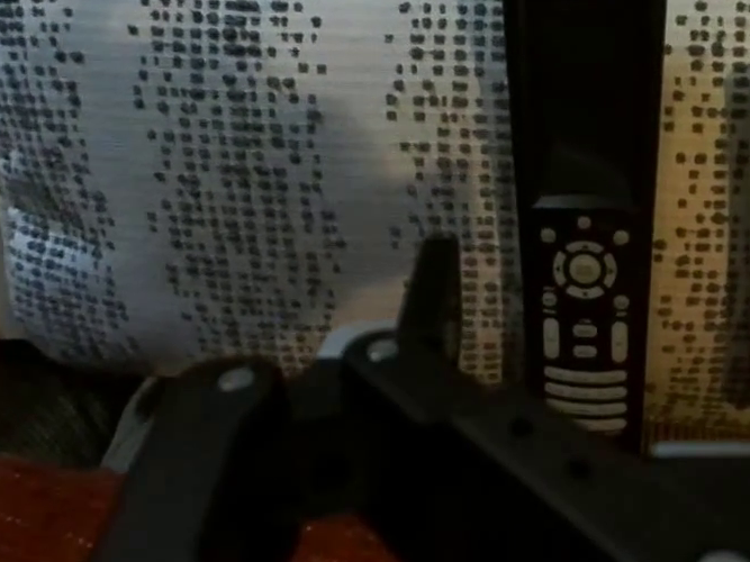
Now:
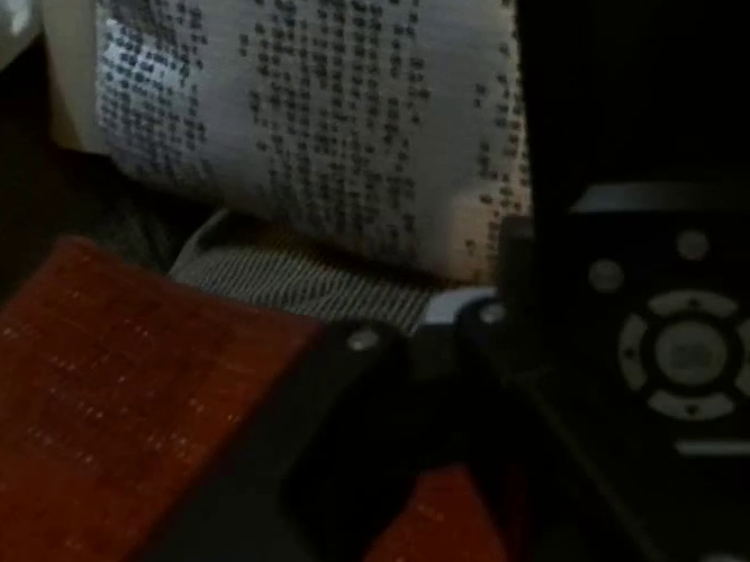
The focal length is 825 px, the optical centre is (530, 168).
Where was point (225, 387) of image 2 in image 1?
out of view
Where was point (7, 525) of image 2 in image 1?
out of view
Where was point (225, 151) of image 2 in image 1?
[150, 326]
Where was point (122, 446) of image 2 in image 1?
out of view
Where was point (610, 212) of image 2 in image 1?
moved
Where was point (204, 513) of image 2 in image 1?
on the gripper
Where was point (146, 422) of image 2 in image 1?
out of view
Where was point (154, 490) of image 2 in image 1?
out of view
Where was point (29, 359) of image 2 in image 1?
out of view
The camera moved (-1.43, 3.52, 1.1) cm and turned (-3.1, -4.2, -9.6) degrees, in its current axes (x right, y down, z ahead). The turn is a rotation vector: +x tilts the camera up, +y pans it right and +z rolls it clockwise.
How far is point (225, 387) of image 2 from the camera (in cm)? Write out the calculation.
Same point in image 1: out of view, so can't triangulate
Depth ≈ 33.4 cm
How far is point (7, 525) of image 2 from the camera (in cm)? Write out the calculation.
Same point in image 1: out of view, so can't triangulate
Depth ≈ 29.1 cm
